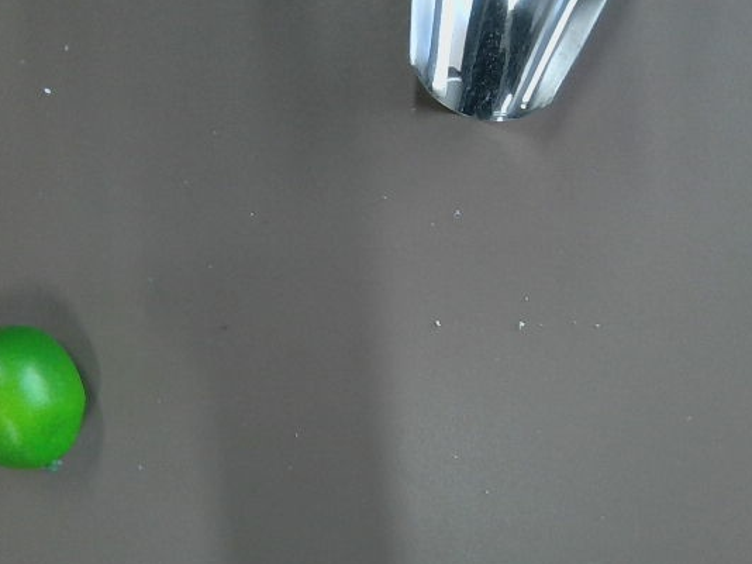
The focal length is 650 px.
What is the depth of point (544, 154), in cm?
31.2
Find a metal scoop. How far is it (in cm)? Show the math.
Pixel: (516, 2)
Endpoints: (410, 19), (597, 19)
Span in the image = 597 − 410 = 187 px
Real span ≈ 8.2 cm
Depth = focal length × real span ÷ span in the image = 650 × 8.2 ÷ 187 = 28.5 cm
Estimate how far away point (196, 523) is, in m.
0.34
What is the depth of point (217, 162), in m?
0.32
